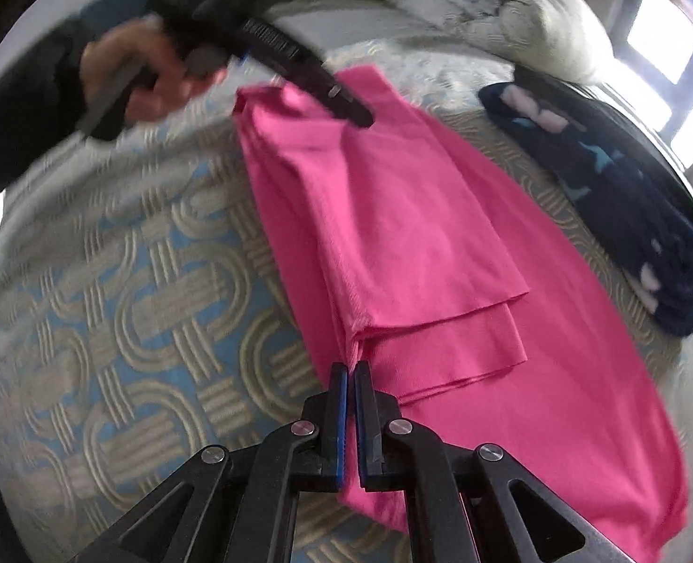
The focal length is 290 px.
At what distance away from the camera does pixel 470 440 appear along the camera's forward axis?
0.108 m

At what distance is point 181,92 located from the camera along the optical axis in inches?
6.00

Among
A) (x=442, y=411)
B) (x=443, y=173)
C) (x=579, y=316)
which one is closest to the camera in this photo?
(x=442, y=411)

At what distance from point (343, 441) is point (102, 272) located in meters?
0.193

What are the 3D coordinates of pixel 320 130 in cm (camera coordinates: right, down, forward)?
(-2.0, -11.6, 19.9)

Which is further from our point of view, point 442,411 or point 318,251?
point 318,251

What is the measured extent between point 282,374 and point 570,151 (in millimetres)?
283

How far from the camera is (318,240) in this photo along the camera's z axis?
14.9cm

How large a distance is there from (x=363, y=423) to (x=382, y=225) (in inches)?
4.28

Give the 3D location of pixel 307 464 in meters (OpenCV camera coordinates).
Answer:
(-0.010, 0.048, 0.064)

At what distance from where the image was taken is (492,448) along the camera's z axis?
0.062 m

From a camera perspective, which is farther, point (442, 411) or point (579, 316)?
point (579, 316)

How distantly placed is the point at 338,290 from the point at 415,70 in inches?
14.23

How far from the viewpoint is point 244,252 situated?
0.160 meters

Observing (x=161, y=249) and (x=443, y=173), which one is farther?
(x=443, y=173)

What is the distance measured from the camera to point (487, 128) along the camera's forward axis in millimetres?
246

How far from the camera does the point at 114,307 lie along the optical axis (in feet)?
0.453

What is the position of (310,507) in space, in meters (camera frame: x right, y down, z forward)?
(-0.016, 0.098, 0.097)

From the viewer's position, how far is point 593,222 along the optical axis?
17.7cm

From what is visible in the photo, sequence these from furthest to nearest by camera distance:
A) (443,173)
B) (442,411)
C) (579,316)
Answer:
(443,173), (579,316), (442,411)

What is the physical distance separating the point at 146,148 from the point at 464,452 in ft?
1.070

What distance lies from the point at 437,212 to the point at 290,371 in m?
0.125

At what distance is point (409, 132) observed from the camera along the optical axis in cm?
20.8
